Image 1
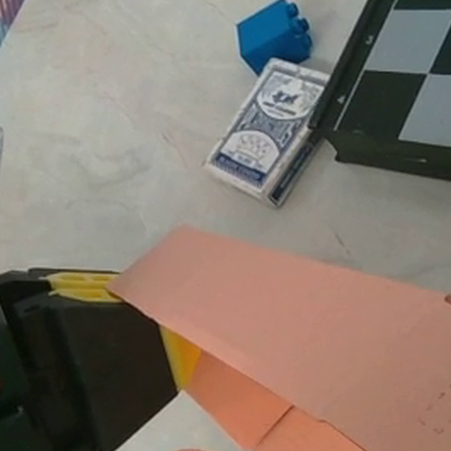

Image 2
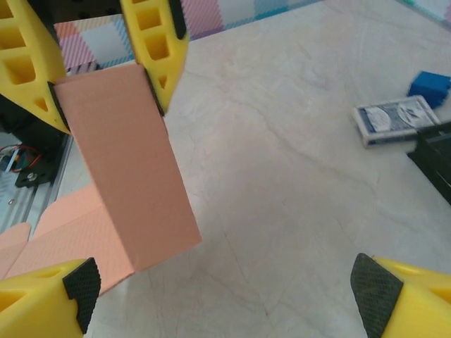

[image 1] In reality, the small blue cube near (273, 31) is 5.0 cm wide.
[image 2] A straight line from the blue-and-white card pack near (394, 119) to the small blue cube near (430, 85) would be 6.8 cm long.
